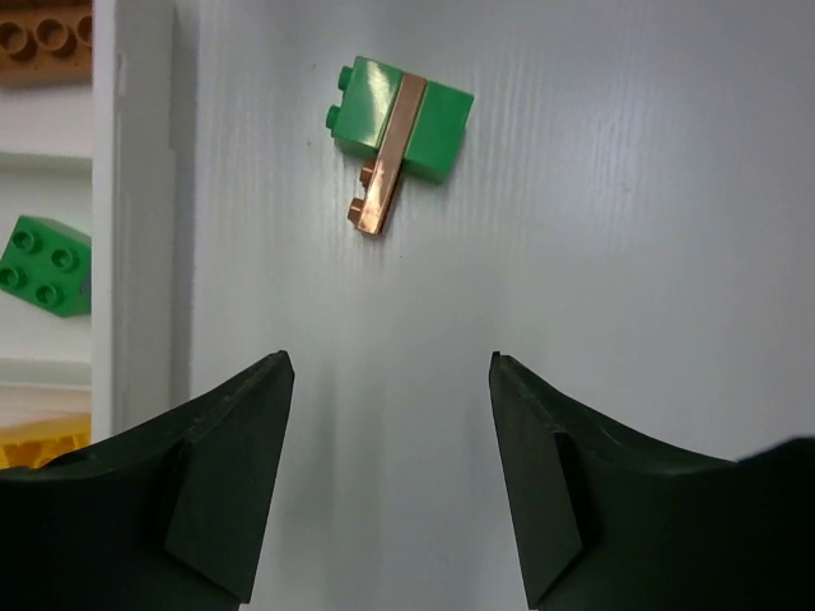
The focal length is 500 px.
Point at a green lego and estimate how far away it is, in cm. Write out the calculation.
Pixel: (45, 266)
Edge pixels: (35, 306), (70, 228)
Size in pixels = sqrt((70 - 35)**2 + (306 - 228)**2) = 85 px
Actual size ~ 3.4 cm
Depth = focal length * actual size / size in pixels = 500 * 3.4 / 85 = 20.0 cm
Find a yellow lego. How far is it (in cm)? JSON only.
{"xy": [38, 446], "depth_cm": 20.2}
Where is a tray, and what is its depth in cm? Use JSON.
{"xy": [141, 191], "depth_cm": 18.1}
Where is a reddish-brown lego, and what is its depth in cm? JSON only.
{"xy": [45, 38], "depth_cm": 19.9}
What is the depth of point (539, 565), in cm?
9.8
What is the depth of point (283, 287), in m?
0.22
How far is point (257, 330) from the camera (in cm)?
22.3
